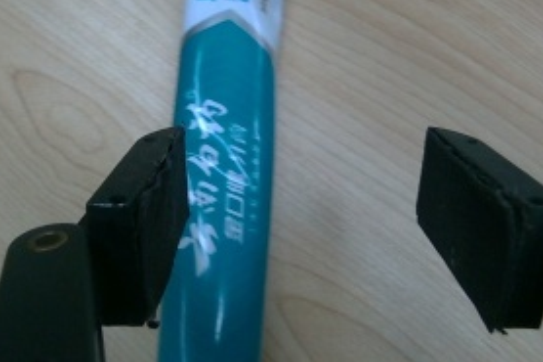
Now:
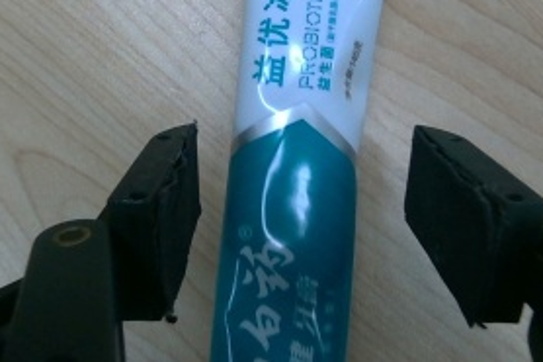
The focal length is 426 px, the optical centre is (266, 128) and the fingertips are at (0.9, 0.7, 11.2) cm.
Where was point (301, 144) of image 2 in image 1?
[229, 37]
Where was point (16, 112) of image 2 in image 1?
[15, 43]
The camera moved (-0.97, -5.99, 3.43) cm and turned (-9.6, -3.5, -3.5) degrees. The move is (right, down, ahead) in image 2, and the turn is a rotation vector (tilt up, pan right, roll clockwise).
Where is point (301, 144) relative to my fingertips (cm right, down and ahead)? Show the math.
In image 1: (229, 37)
Lens distortion: small
Without the rotation = (229, 37) rotated by (9.6, 3.5, 3.5) degrees = (262, -42)
Shift in y = -42 − 144 = -186 px
Pixels from centre = -42 − 128 = -170 px
Depth = (focal length × move down − pixels from centre × move ahead) ÷ shift = (426 × (-5.99) − (-170) × 3.43) ÷ (-186) = (-2551.74 − (-583.1)) ÷ (-186) = -1968.64 ÷ (-186) = 10.6 cm
Right of the camera = (x − centre x) × depth ÷ focal length = (301 − 266) × 10.6 ÷ 426 = 0.9 cm
Down from the camera = (y − centre y) × depth ÷ focal length = (144 − 128) × 10.6 ÷ 426 = 0.4 cm
From the fingertips = (right, down, depth) − fingertips = (0.9, 0.4, 10.6) − (0.9, 0.7, 11.2) = (0.0, -0.3, -0.6) cm
Between the fingers? yes
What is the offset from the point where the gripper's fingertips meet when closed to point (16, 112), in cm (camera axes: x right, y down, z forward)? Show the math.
In image 1: (15, 43)
Lens distortion: small
Without the rotation = (15, 43) rotated by (9.6, 3.5, 3.5) degrees = (45, -45)
Shift in y = -45 − 112 = -157 px
Pixels from centre = -45 − 128 = -173 px
Depth = (focal length × move down − pixels from centre × move ahead) ÷ shift = (426 × (-5.99) − (-173) × 3.43) ÷ (-157) = (-2551.74 − (-593.39)) ÷ (-157) = -1958.35 ÷ (-157) = 12.5 cm
Right of the camera = (x − centre x) × depth ÷ focal length = (16 − 266) × 12.5 ÷ 426 = -7.3 cm
Down from the camera = (y − centre y) × depth ÷ focal length = (112 − 128) × 12.5 ÷ 426 = -0.5 cm
From the fingertips = (right, down, depth) − fingertips = (-7.3, -0.5, 12.5) − (0.9, 0.7, 11.2) = (-8.2, -1.2, 1.3) cm
Between the fingers? no
